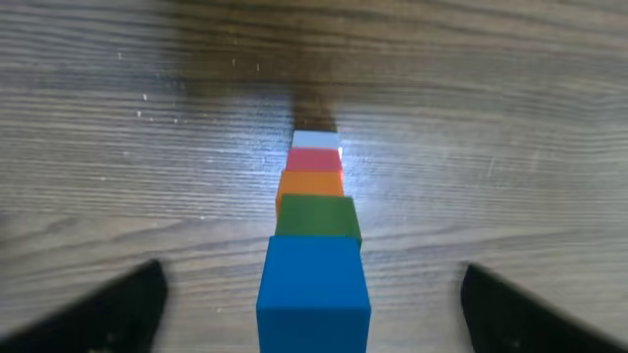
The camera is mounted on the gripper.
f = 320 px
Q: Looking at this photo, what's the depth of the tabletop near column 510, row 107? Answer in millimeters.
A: Roughly 182 millimeters.
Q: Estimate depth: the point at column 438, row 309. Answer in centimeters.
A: Roughly 24.9 centimeters from the viewpoint.
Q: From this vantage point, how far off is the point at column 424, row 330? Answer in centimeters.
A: About 25.9 centimeters.
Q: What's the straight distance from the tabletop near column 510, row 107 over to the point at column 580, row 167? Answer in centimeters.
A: The distance is about 6.5 centimeters.
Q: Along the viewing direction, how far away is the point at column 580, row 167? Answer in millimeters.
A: Depth: 199 millimeters.
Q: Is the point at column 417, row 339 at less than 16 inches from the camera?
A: Yes
